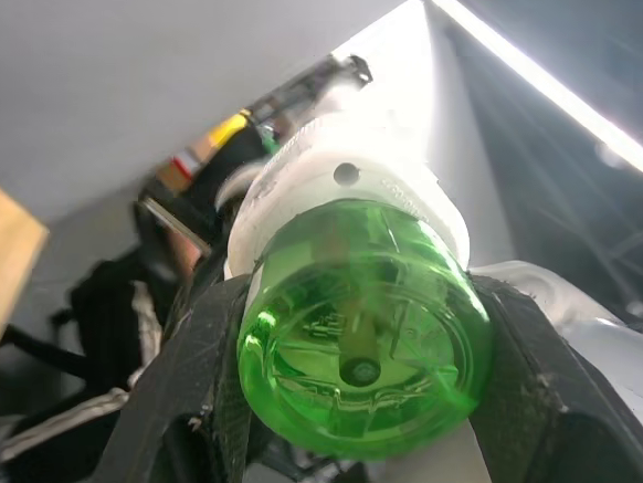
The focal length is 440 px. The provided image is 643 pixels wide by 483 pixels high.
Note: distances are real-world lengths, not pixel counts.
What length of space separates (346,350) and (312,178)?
4.1cm

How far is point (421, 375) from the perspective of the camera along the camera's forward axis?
74 mm

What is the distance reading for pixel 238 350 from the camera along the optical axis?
7.1 cm

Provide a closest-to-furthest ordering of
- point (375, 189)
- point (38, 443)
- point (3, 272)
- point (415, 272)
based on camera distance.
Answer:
1. point (415, 272)
2. point (375, 189)
3. point (3, 272)
4. point (38, 443)

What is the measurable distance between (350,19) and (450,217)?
2.664 ft

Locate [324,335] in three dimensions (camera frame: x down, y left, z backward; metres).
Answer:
(0.016, 0.000, -0.073)

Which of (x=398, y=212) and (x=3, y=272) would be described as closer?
(x=398, y=212)

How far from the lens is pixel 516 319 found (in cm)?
7.3

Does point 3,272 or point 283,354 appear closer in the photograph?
point 283,354

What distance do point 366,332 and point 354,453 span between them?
23mm

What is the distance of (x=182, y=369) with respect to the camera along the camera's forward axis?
64mm

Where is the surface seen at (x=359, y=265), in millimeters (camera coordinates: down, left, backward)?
(4, -6, -68)

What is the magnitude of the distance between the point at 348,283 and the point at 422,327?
1.4cm

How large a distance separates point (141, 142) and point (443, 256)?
2.869 feet

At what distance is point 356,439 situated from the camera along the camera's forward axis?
76 millimetres

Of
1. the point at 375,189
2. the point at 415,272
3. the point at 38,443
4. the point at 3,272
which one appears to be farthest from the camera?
the point at 38,443

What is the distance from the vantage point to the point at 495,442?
0.073 metres

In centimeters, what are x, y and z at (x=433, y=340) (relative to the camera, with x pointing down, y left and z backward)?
(1.6, -1.8, -7.2)

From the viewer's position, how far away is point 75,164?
822 millimetres

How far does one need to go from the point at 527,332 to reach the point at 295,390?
4.0 centimetres

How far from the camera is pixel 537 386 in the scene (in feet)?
0.203

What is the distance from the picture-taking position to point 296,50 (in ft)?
2.673
